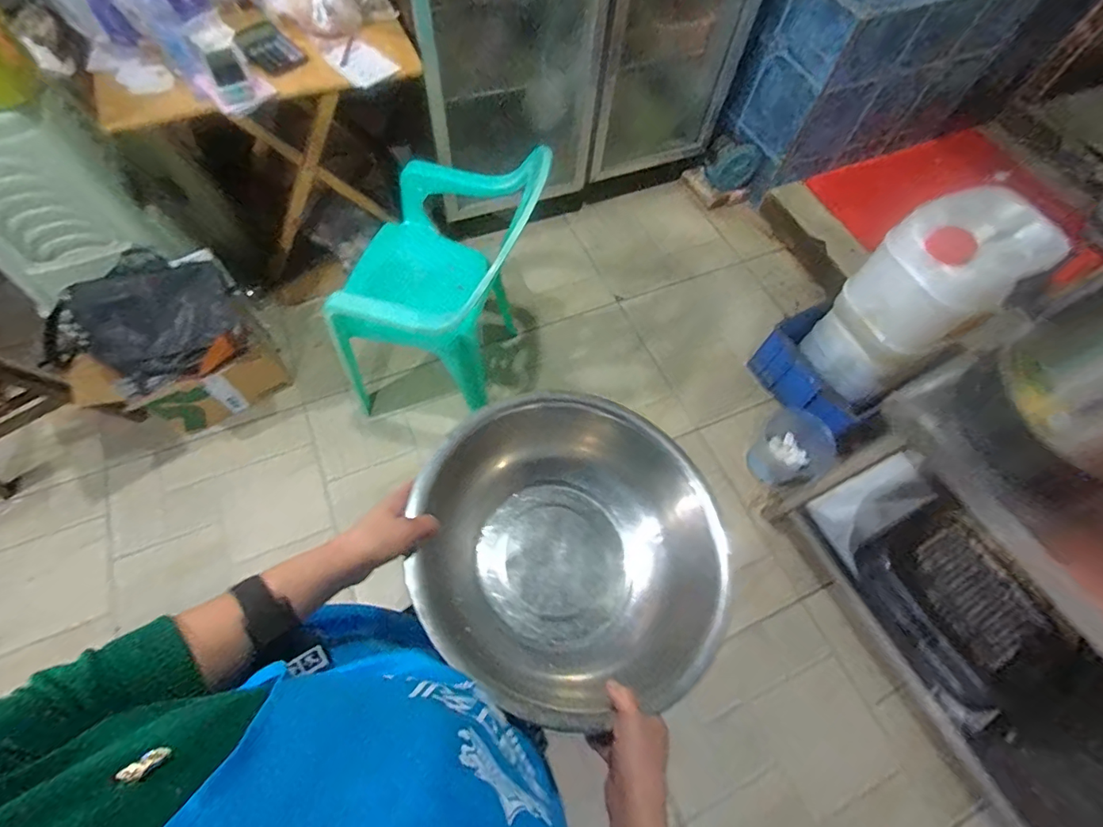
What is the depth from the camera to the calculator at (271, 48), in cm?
121.6
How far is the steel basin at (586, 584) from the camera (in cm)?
60.0
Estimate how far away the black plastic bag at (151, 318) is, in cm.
128.7
